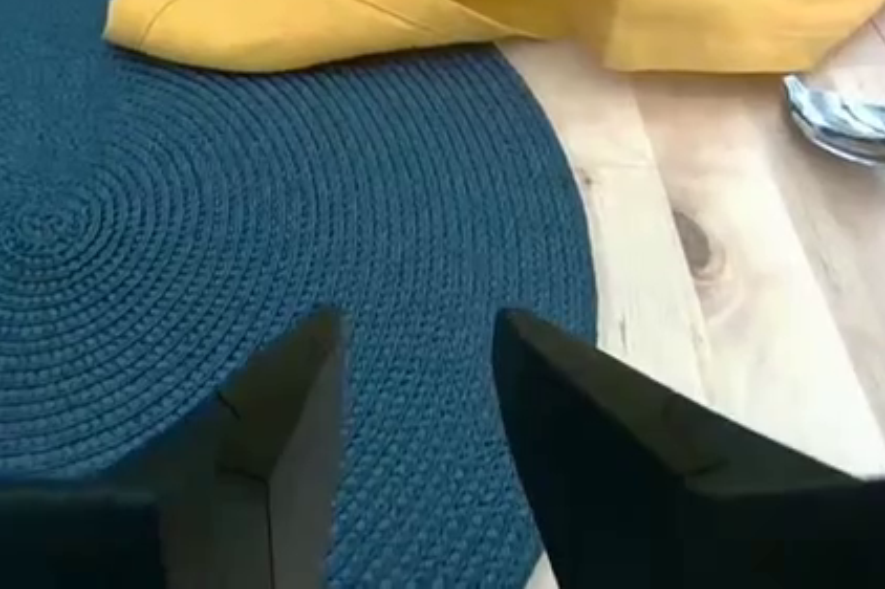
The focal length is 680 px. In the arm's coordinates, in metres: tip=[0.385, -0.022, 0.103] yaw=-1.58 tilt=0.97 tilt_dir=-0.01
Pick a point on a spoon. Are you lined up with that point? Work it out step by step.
Spoon: at (862, 131)
Going straight down, the gripper lands at: (388, 487)
Error right in the image ≈ 0.184 m
Error up in the image ≈ 0.126 m
Image right, in the arm's axes = (cos(yaw), sin(yaw)) = (cos(-1.58), sin(-1.58)) = (-0.009, -1.000)
Image up, in the arm's axes = (-sin(yaw), cos(yaw)) = (1.000, -0.009)
Move = error right × image right + error up × image up = 0.184 × (-0.009, -1.000) + 0.126 × (1.000, -0.009) = (0.124, -0.185) m
Target = tip + move = (0.385, -0.022) + (0.124, -0.185) = (0.509, -0.207) m
Length of the move = √(0.124² + (-0.185)²) = 0.223 m
Lined up (within 0.02 m)? 0.223 ≥ 0.02, so no
